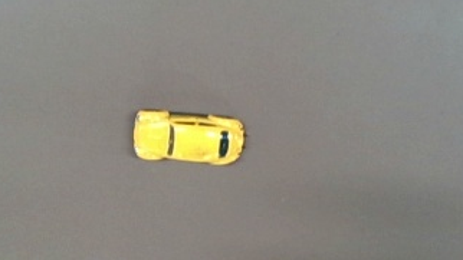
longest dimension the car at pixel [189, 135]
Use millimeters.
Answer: Somewhere around 107 millimetres.
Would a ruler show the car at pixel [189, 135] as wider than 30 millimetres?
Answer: yes
